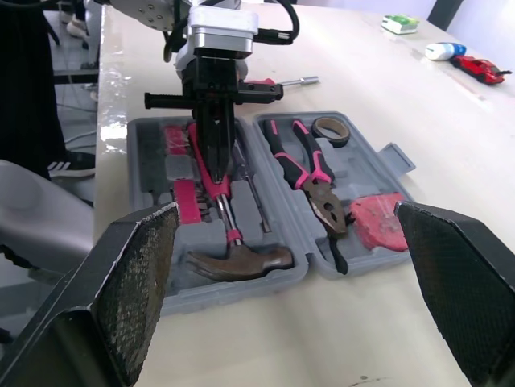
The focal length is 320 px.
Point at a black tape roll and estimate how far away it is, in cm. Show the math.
Position in the image: (329, 128)
Edges: (313, 121), (348, 139)
Size in pixels = sqrt((348 - 313)**2 + (139 - 121)**2) = 39 px
Physical size ~ 4.4 cm
Distance = focal length * physical size / size in pixels = 320 * 4.4 / 39 = 36.1 cm
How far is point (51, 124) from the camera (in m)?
0.916
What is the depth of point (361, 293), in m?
0.235
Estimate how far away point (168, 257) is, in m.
0.092
